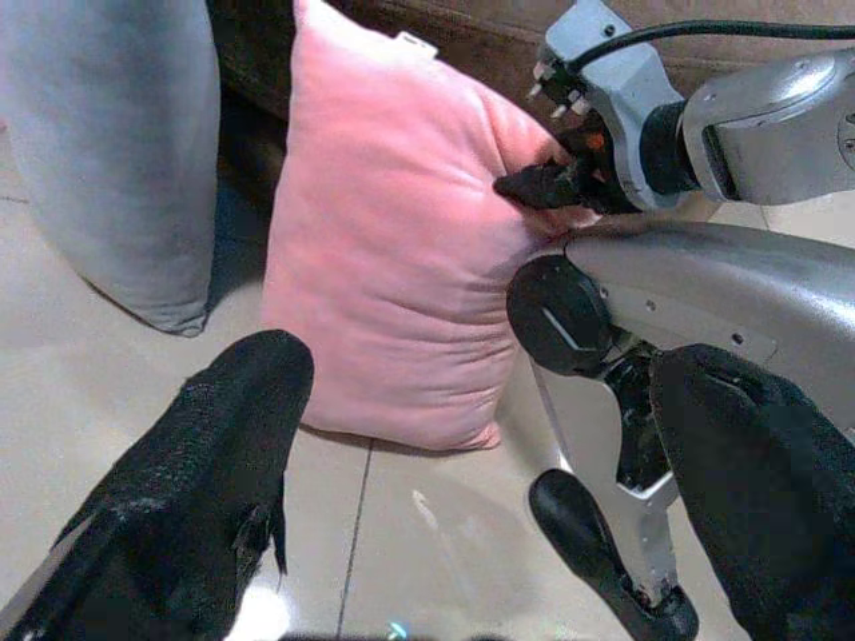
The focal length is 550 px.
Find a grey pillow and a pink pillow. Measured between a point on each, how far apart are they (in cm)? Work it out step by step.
Grey pillow: at (111, 107), depth ~ 41.9 cm
Pink pillow: at (396, 253), depth ~ 42.2 cm
Gap across the image ~ 24.9 cm
Depth gap = 42.2 - 41.9 = 0.3 cm
Total distance = sqrt(gap across the image**2 + depth gap**2) = sqrt(24.9**2 + 0.3**2) = 24.9 cm
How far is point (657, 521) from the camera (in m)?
0.475
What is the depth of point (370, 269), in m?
0.433
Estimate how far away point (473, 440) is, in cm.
64.5
